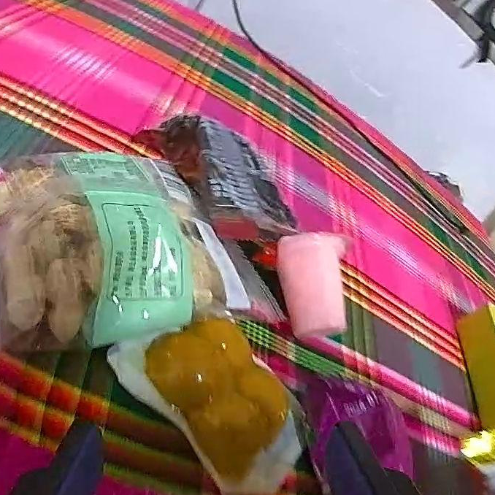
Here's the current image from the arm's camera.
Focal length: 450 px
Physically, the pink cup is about 4.5 cm in length.
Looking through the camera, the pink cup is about 19.1 cm away.
